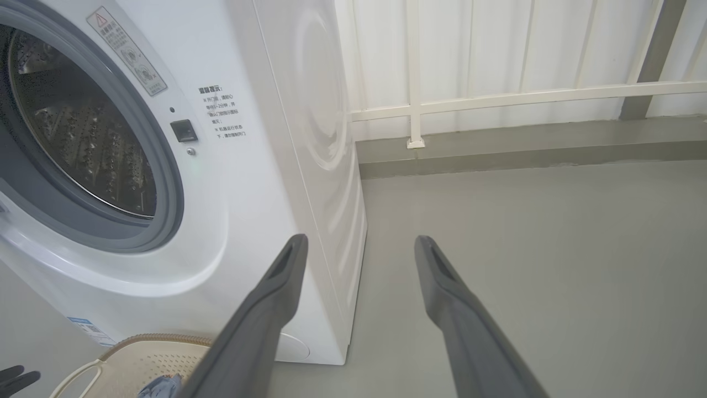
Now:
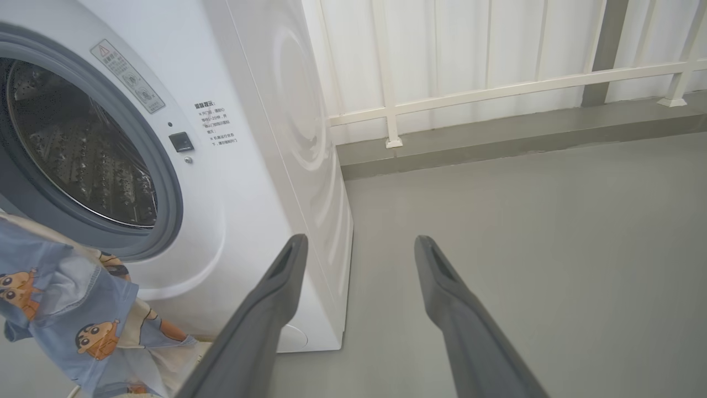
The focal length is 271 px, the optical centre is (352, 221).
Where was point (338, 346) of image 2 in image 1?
[341, 361]
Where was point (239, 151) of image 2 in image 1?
[247, 145]
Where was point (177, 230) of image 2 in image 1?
[177, 224]
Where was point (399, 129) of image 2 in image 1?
[422, 129]
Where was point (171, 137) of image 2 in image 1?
[173, 124]
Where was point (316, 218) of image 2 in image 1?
[329, 222]
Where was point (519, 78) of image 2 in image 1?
[556, 84]
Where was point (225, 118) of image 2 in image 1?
[233, 107]
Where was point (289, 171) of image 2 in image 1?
[303, 171]
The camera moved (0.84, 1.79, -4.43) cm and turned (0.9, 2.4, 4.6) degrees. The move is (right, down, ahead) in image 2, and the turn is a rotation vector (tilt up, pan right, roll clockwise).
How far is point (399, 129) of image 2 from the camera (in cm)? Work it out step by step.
Match in image 1: (422, 129)
Lens distortion: small
With the camera's turn undone = (422, 129) rotated by (-0.9, -2.4, -4.6) degrees = (402, 130)
Disparity in x = 402 - 399 = 3 px, too small to triangulate
Depth by eye ≈ 132.8 cm
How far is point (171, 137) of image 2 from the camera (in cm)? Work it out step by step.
Match in image 1: (173, 124)
Lens distortion: small
With the camera's turn undone = (173, 124) rotated by (-0.9, -2.4, -4.6) degrees = (150, 141)
Disparity in x = 150 - 171 = -21 px
Pixels from centre = 150 - 352 = -202 px
Depth = (focal length · move right - pixels from centre · move ahead) / disparity = (271 · 0.84 - (-202) · (-4.43)) / (-21) = (227.64 - 894.86) / (-21) = -667.22 / (-21) = 31.8 cm
